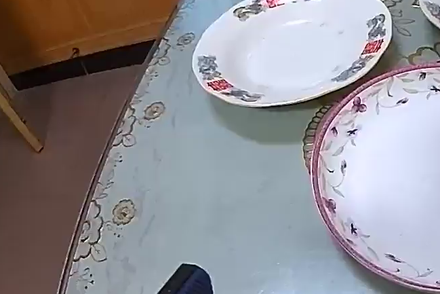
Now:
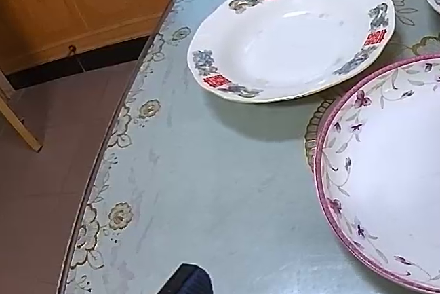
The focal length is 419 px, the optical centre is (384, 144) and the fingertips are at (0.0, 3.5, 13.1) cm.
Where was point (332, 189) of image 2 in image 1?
[328, 190]
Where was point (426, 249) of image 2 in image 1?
[415, 248]
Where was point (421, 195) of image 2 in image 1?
[413, 198]
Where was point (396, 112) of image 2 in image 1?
[391, 118]
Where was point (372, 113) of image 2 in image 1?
[368, 118]
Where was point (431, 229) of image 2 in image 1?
[421, 230]
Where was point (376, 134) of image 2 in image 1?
[371, 138]
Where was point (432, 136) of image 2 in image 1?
[425, 142]
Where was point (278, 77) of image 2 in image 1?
[279, 83]
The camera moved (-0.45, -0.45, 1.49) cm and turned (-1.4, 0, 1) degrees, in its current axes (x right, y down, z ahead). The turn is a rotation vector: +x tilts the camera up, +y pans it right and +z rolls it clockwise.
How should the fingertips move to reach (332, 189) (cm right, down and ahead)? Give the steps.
Match in image 1: (328, 190)
Lens distortion: small
Corrected for the turn = (328, 190) rotated by (1.4, 0, -1) degrees = (329, 181)
Shift in y = 181 - 189 = -8 px, too small to triangulate
Depth by eye: about 27.3 cm
Right of the camera = (x - centre x) * depth / focal length = (332 - 384) * 27.3 / 419 = -3.4 cm
Down from the camera = (y - centre y) * depth / focal length = (189 - 144) * 27.3 / 419 = 2.9 cm
From the fingertips = (right, down, depth) - fingertips = (-3.4, 2.9, 27.3) - (0.0, 3.5, 13.1) = (-3.4, -0.6, 14.2) cm
Would the fingertips close on that exact spot? no
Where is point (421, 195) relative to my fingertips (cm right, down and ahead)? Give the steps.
Match in image 1: (413, 198)
Lens distortion: small
Corrected for the turn = (413, 198) rotated by (1.4, 0, -1) degrees = (414, 187)
Shift in y = 187 - 195 = -8 px, too small to triangulate
Depth by eye: about 28.2 cm
Right of the camera = (x - centre x) * depth / focal length = (421 - 384) * 28.2 / 419 = 2.5 cm
Down from the camera = (y - centre y) * depth / focal length = (195 - 144) * 28.2 / 419 = 3.4 cm
From the fingertips = (right, down, depth) - fingertips = (2.5, 3.4, 28.2) - (0.0, 3.5, 13.1) = (2.5, -0.1, 15.1) cm
Would the fingertips close on that exact spot? no
